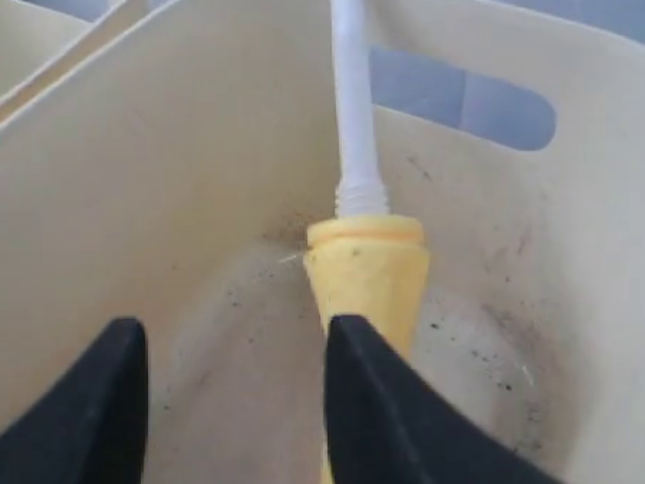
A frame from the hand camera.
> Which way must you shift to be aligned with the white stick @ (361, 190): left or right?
Right
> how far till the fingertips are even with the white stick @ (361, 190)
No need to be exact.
0.12 m
